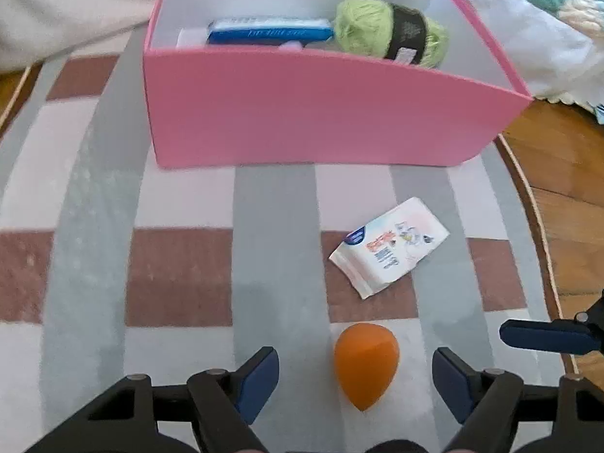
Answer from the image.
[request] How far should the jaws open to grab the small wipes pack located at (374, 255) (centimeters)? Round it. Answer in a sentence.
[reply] The small wipes pack located at (374, 255) has a width of 4cm.
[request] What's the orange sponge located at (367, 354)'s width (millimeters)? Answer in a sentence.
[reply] The true width of the orange sponge located at (367, 354) is 39mm.
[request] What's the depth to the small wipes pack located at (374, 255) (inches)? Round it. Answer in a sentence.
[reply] Looking through the camera, the small wipes pack located at (374, 255) is about 9in away.
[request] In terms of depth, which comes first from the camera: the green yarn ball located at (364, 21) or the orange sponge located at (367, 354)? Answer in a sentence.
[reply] From the camera's viewpoint, the closer of the green yarn ball located at (364, 21) and the orange sponge located at (367, 354) is the orange sponge.
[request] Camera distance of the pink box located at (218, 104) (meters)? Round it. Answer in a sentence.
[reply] The z-distance from the camera to the pink box located at (218, 104) is 0.19m.
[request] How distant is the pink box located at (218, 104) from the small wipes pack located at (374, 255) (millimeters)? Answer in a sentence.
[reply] The real-world distance between the small wipes pack located at (374, 255) and the pink box located at (218, 104) is approximately 139mm.
